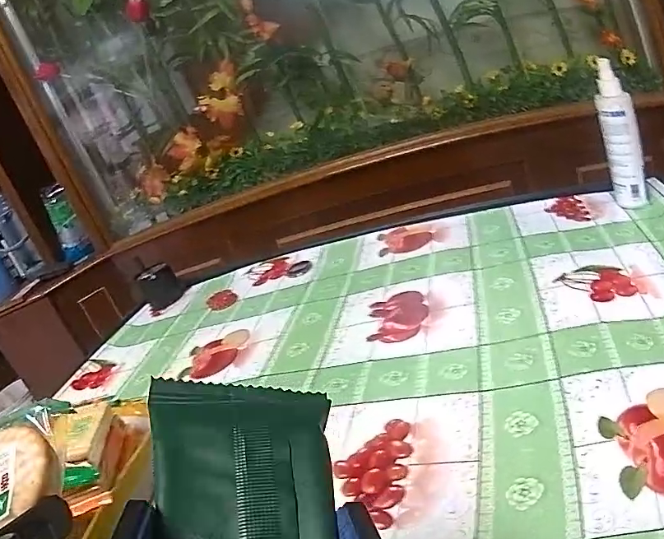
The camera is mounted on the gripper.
Query: Camera-to-pixel [340, 274] range? [cm]
Result: 61.8 cm
Query: Pixel [554, 76] and pixel [266, 170]: how much farther off is the second one? [cm]
Result: 22.1 cm
Query: Less than 12 cm from the camera: is that where pixel [420, 501] is? Reply YES or NO.
Result: NO
Query: How much further from the camera does pixel [575, 116] appear to be than pixel [225, 310]? [cm]
Result: 51.7 cm
Query: Roughly how far is pixel [554, 76] from pixel [420, 501] in the actual scene? [cm]
Result: 126.0 cm
Query: Tell me if pixel [478, 494] is nearer to the camera than 20 cm. Reply YES or NO.
Result: NO
Query: For the log: distance between pixel [478, 494] and pixel [225, 310]? [cm]
Result: 44.7 cm
Query: I want to know how far pixel [340, 274] is from pixel [575, 116]. [cm]
Result: 92.5 cm
